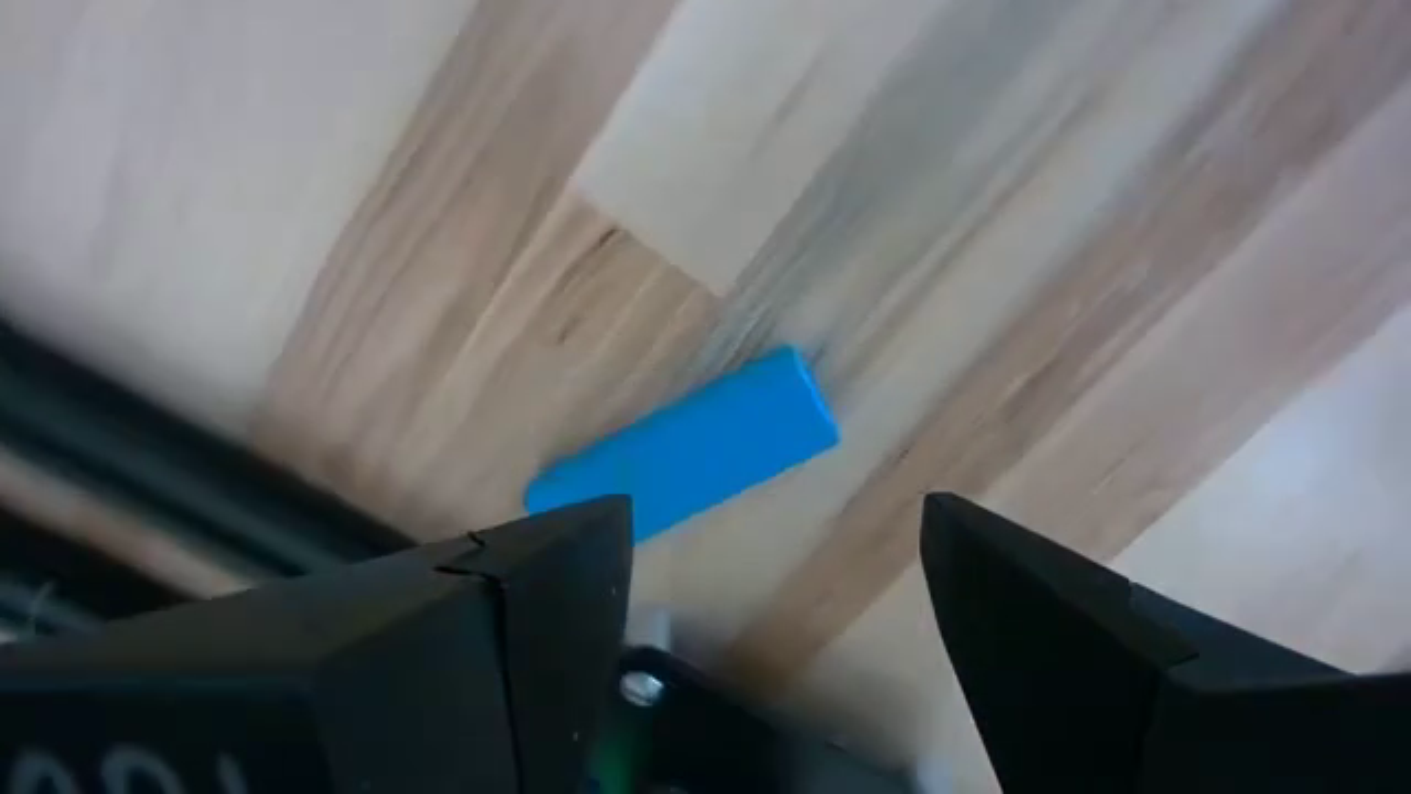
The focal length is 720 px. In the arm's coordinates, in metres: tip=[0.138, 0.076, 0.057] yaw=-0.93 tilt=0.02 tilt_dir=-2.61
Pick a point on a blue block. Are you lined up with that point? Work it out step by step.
Blue block: at (686, 451)
Spot straight below the gripper: (757, 388)
Gap right in the picture ~ -0.017 m
Gap up in the picture ~ -0.016 m
Picture right, in the arm's axes = (cos(yaw), sin(yaw)) = (cos(-0.93), sin(-0.93)) = (0.598, -0.802)
Picture up, in the arm's axes = (-sin(yaw), cos(yaw)) = (0.802, 0.598)
Move = gap right * picture right + gap up * picture up = -0.017 * (0.598, -0.802) + (-0.016) * (0.802, 0.598) = (-0.023, 0.004) m
Goal = tip + move = (0.138, 0.076) + (-0.023, 0.004) = (0.115, 0.080) m
Distance to move = sqrt((-0.023)**2 + 0.004**2) = 0.023 m
Lined up (within 0.02 m)? 0.023 >= 0.02, so no
